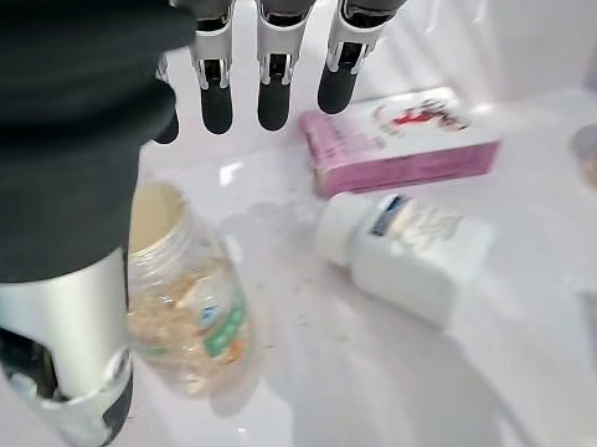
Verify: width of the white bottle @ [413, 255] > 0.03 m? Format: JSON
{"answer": true}

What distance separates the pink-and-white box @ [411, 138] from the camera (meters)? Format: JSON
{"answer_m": 0.239}

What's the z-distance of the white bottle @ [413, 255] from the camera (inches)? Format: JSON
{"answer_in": 6.2}

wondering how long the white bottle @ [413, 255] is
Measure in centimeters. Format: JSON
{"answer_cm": 7.1}

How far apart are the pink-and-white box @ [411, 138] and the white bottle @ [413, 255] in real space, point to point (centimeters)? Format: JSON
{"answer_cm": 10.8}

